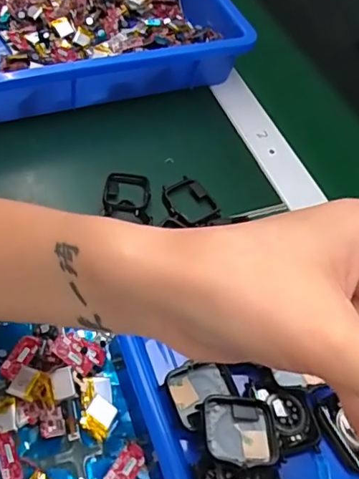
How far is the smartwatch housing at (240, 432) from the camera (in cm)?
29.9
